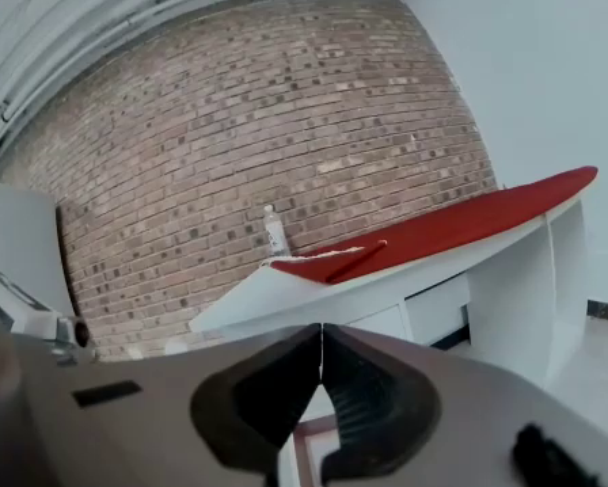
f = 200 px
distance from camera to point [148, 209]: 90.1 centimeters
farther object (point [348, 40] | point [249, 282]): Point [348, 40]
point [500, 163] depth (from camera): 83.0 centimeters
point [348, 40] / point [335, 46] distance: 10.8 centimeters
point [335, 46] z distance from camera: 86.2 centimeters
